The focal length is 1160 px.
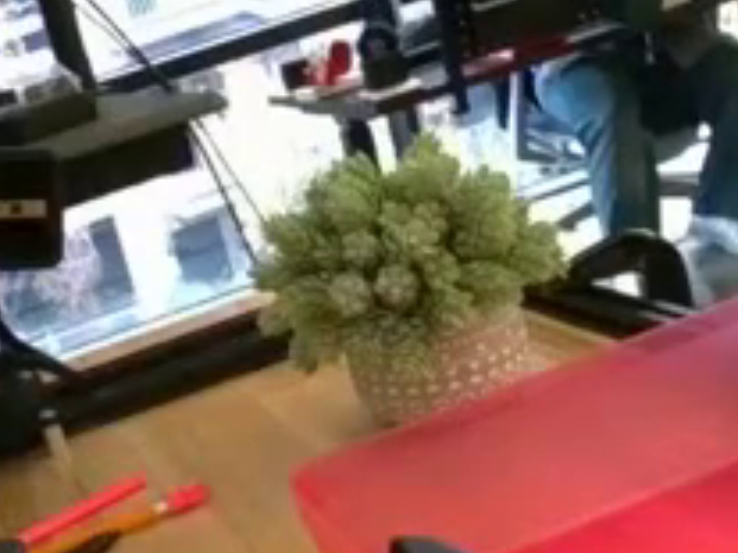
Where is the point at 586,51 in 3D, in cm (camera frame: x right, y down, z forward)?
(44.2, -47.5, 271.6)

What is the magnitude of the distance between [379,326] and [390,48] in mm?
2358

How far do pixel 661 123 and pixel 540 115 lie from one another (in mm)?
277

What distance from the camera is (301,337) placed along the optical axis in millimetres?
590

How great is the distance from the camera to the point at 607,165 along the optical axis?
9.946 feet

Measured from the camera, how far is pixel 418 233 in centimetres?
57.4

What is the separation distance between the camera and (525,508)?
0.49 meters

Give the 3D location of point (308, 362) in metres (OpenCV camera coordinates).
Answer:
(-0.033, 0.044, 0.600)

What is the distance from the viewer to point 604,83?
2968 millimetres

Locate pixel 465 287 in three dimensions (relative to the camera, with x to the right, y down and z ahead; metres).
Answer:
(0.042, 0.006, 0.577)

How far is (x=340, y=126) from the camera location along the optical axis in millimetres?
2658

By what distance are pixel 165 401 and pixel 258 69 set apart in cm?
293.0

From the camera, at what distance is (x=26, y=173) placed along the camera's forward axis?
585 mm

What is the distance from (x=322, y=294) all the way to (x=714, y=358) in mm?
176

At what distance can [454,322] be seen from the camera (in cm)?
57.4

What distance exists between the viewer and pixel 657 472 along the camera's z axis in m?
0.52
